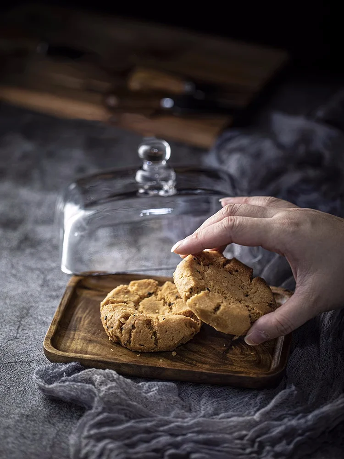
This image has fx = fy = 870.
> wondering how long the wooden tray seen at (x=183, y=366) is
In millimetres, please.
178
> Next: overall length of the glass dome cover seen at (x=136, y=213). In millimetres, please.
162
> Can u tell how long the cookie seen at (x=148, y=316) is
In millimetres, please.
77
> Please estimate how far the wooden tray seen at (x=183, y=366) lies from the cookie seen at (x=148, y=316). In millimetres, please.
46
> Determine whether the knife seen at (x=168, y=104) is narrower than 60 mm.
yes
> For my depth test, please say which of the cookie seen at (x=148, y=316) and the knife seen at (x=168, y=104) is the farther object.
knife
